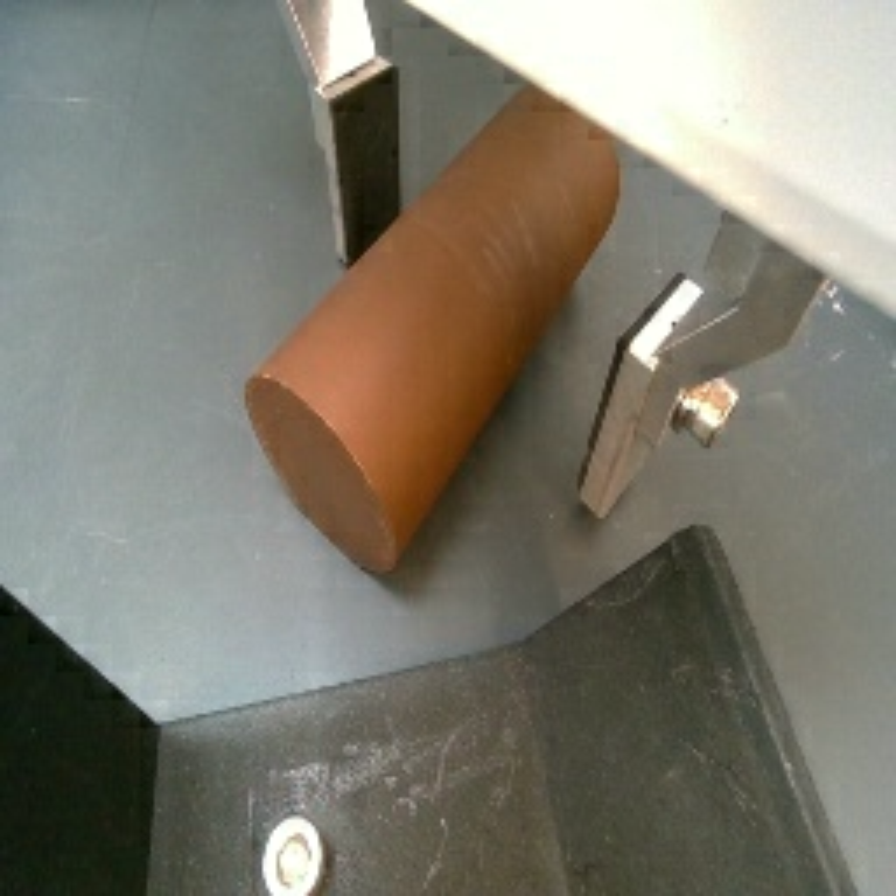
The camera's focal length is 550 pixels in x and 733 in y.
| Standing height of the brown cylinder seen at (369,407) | 0.040 meters |
